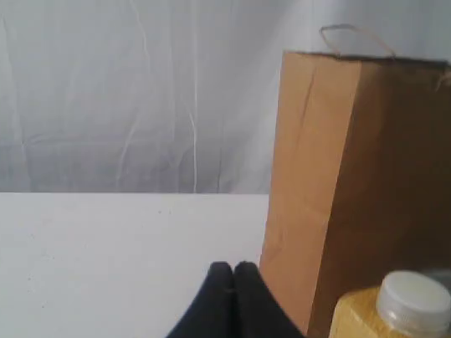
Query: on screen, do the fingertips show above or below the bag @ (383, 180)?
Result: below
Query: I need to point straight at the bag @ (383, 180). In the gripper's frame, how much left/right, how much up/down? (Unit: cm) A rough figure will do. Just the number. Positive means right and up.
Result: (13, -5)
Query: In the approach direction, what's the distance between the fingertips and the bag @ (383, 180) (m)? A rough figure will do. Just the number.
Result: 0.23
